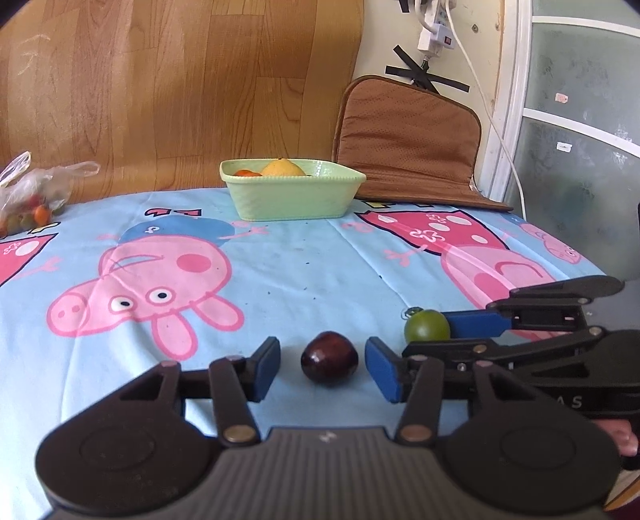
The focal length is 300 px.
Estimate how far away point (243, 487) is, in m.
0.040
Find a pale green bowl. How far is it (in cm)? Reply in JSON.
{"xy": [291, 200], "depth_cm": 31.3}
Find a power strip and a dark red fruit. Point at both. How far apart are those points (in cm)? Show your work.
Power strip: at (434, 32), depth ≈ 39.1 cm
Dark red fruit: at (329, 358), depth ≈ 14.2 cm
Offset across the image ≈ 53.2 cm
Depth offset = 39.1 - 14.2 = 24.9 cm
Distance = √(offset across the image² + depth offset²) = √(53.2² + 24.9²) = 58.7 cm
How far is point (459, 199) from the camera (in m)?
0.493
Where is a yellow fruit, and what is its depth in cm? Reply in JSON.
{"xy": [283, 168], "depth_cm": 32.7}
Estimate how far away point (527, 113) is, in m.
0.516
